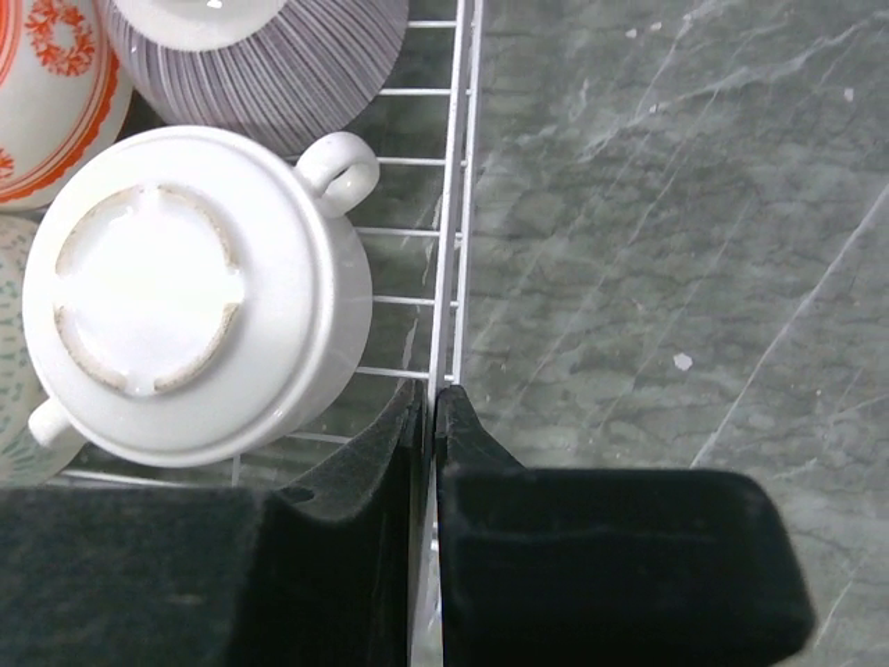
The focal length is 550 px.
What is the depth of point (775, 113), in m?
0.230
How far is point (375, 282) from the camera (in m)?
0.250
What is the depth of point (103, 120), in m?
0.200
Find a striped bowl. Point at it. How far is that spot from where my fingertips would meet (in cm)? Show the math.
Where the fingertips would meet: pixel (443, 391), depth ≈ 14.9 cm
Striped bowl: pixel (279, 72), depth ≈ 17.2 cm
Forward = object depth − fingertip depth = 17.2 − 14.9 = 2.3 cm
Right of the fingertips ≈ -5.3 cm
Down from the fingertips ≈ -9.8 cm
Distance = √(forward² + right² + down²) = √(2.3² + (-5.3)² + (-9.8)²) = 11.4 cm
